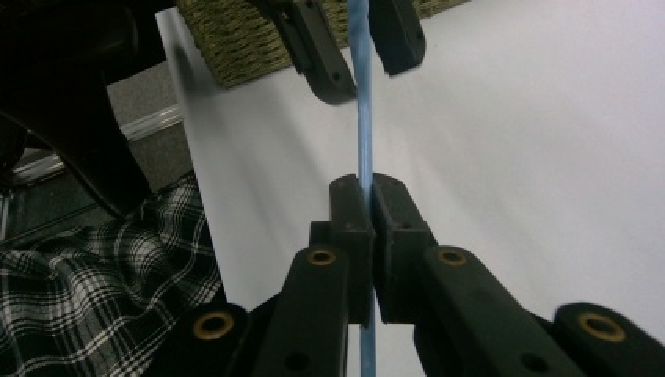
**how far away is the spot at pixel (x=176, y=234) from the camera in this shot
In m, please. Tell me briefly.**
Estimated at 0.362 m.

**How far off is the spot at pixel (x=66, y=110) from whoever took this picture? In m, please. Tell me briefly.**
Close to 0.357 m.

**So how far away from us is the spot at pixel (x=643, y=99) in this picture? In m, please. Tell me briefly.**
0.290 m, roughly.

